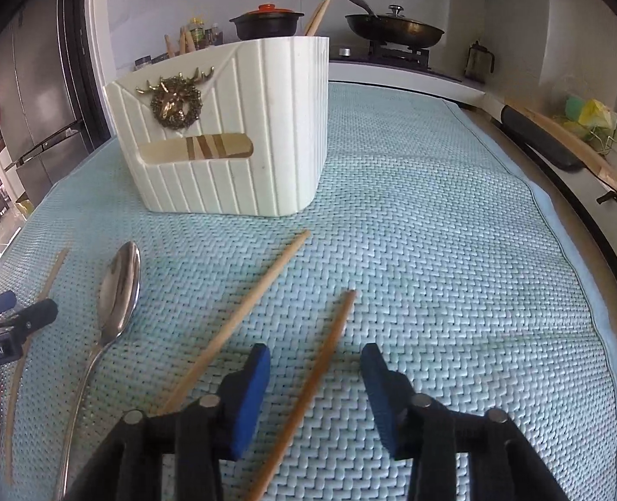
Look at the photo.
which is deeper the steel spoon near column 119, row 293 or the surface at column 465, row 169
The surface at column 465, row 169
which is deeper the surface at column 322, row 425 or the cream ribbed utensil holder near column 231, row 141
The cream ribbed utensil holder near column 231, row 141
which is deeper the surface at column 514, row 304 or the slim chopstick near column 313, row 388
The surface at column 514, row 304
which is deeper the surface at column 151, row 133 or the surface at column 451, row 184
The surface at column 451, row 184
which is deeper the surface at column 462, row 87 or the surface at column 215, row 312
The surface at column 462, row 87
